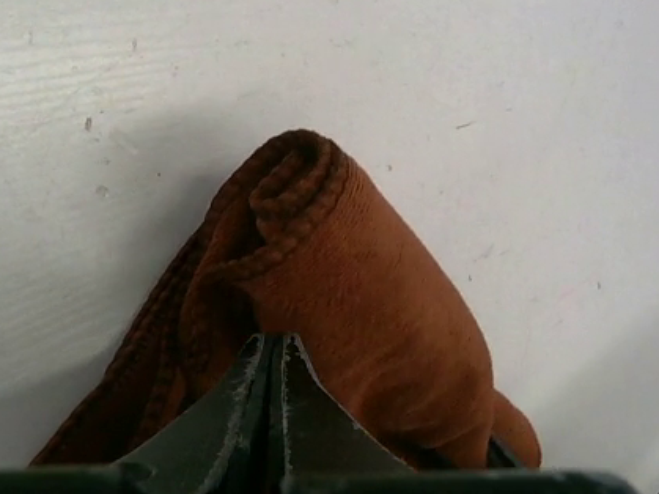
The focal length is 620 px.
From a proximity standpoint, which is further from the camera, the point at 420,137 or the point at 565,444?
the point at 565,444

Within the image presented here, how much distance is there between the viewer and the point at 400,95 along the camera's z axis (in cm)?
24.2

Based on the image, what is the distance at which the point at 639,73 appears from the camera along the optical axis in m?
0.36

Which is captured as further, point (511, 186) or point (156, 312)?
point (511, 186)

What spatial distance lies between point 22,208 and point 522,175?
0.731ft

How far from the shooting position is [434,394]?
0.18 metres

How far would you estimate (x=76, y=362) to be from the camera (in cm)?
16.9

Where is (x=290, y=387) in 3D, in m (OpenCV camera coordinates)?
(-0.007, 0.024, 0.105)

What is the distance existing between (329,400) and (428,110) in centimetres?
17.7

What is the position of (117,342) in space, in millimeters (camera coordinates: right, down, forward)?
(-62, 28, 176)

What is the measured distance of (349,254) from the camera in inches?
6.06

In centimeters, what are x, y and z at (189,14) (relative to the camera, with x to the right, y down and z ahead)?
(-4.3, -7.1, 18.4)

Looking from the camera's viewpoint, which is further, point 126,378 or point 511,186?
point 511,186

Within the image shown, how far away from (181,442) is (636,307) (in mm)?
359

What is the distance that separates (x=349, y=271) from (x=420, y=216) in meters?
0.10

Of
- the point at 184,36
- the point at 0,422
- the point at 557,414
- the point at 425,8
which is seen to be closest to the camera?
the point at 0,422

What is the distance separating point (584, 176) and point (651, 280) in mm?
105

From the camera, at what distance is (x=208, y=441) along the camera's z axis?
0.271ft

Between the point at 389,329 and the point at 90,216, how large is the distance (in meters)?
0.09

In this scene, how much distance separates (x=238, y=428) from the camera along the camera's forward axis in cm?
8.7

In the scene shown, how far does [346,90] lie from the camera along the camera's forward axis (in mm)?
224

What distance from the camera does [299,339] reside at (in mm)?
149

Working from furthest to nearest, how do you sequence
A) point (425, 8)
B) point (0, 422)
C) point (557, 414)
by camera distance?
point (557, 414)
point (425, 8)
point (0, 422)
